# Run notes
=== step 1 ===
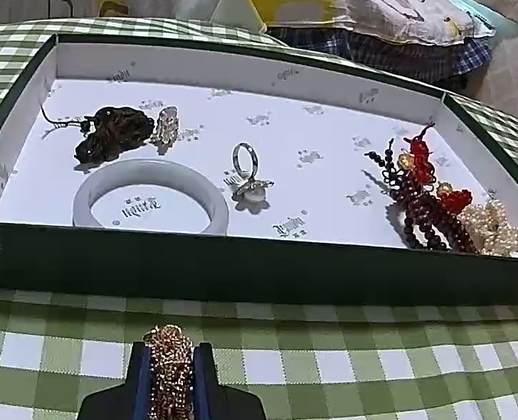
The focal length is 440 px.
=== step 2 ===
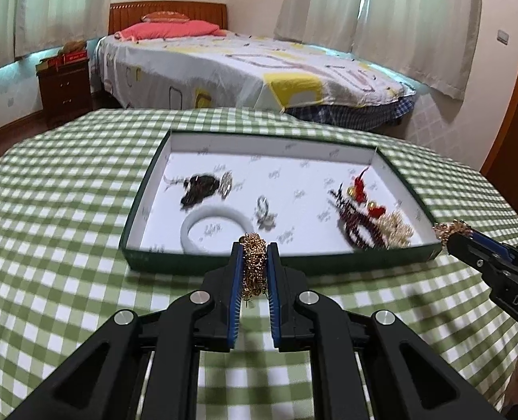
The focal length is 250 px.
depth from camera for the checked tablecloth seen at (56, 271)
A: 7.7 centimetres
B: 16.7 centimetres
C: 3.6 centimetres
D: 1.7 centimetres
B: 16.7 centimetres
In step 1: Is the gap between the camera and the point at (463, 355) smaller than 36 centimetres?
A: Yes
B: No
A: Yes
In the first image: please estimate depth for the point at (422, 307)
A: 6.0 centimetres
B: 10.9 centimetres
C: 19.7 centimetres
C: 19.7 centimetres
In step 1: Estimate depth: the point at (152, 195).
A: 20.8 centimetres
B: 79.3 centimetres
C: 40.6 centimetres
A: 20.8 centimetres
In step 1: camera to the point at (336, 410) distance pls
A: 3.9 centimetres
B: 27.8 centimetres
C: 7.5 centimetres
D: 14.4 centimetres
D: 14.4 centimetres
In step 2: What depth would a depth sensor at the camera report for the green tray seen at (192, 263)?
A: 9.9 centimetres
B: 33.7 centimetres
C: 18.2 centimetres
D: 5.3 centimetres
C: 18.2 centimetres
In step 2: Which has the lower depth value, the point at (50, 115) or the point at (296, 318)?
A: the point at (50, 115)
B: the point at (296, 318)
B: the point at (296, 318)
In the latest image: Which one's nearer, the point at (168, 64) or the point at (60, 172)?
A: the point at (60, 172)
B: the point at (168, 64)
A: the point at (60, 172)
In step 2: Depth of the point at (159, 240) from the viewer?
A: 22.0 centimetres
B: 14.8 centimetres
A: 22.0 centimetres
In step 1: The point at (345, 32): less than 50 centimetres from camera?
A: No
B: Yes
A: No
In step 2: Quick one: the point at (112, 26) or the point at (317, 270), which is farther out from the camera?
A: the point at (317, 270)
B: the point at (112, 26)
B: the point at (112, 26)
